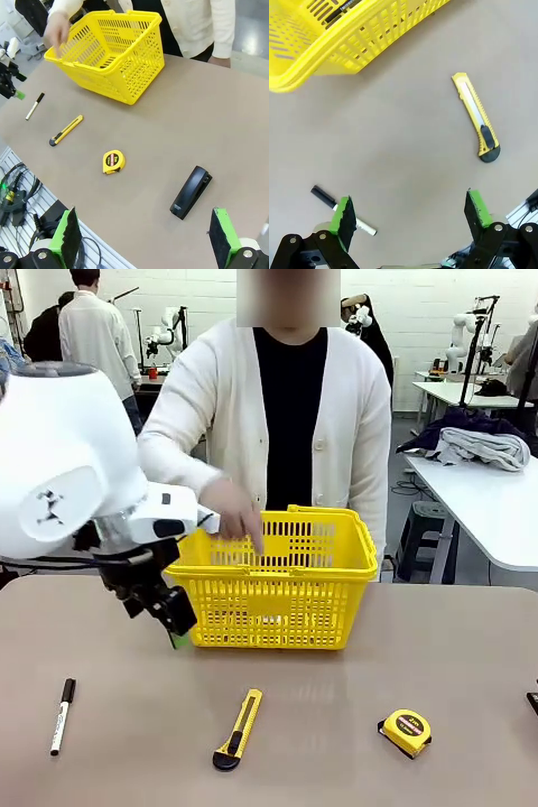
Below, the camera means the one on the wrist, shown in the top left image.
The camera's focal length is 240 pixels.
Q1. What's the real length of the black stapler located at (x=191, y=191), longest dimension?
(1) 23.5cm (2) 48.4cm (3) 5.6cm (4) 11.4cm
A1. (4)

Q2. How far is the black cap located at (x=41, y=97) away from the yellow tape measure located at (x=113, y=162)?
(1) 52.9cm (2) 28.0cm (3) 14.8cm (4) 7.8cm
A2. (1)

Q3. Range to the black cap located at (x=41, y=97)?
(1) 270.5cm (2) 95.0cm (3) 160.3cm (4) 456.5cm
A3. (2)

